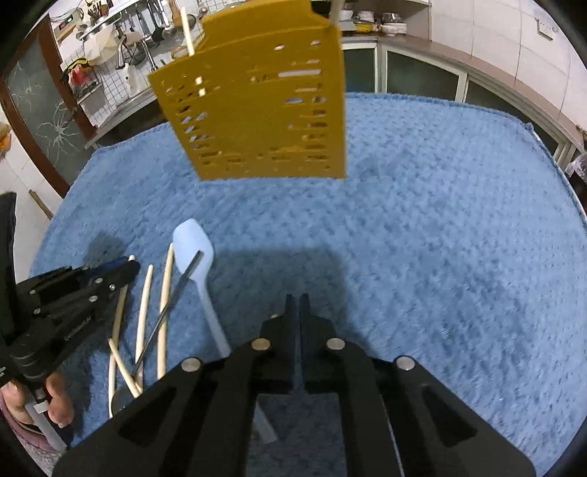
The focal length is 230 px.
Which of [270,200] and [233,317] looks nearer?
[233,317]

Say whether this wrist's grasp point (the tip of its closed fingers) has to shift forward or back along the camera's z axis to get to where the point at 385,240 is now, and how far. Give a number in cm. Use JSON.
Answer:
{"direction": "forward", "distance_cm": 2.3}

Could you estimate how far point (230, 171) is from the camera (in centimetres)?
20.8

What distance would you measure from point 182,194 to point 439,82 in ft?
3.67

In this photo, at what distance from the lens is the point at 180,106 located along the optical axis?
0.15m

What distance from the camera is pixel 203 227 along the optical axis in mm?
186

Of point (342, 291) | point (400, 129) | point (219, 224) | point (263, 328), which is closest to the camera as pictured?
point (263, 328)

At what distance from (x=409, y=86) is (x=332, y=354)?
1308 millimetres

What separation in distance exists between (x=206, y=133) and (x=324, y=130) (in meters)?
0.10

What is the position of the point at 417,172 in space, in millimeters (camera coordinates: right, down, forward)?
(117, -65, 184)

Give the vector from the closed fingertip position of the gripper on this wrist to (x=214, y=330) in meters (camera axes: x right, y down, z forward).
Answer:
(-0.053, 0.021, 0.003)

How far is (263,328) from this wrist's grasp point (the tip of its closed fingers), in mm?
40

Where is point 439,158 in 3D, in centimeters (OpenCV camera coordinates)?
(15.4, -8.8, 19.1)

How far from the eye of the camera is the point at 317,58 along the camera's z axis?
0.11 metres

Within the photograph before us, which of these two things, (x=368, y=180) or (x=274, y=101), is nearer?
(x=274, y=101)

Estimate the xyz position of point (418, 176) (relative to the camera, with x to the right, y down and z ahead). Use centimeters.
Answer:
(11.5, -6.0, 18.1)

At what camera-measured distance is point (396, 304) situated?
128 mm

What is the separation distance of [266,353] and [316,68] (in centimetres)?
15.9

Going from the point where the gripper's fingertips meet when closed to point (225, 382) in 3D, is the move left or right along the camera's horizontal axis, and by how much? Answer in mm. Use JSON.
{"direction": "left", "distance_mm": 23}

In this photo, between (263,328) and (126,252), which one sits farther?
(126,252)

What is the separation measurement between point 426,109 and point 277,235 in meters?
0.30

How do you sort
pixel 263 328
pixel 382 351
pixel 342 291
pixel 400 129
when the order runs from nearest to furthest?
pixel 263 328
pixel 382 351
pixel 342 291
pixel 400 129

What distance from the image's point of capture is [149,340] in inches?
5.21

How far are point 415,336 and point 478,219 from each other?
0.394 feet

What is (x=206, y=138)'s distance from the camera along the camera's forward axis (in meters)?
0.18

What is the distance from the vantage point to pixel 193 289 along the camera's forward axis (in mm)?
155

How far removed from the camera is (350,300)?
135 mm
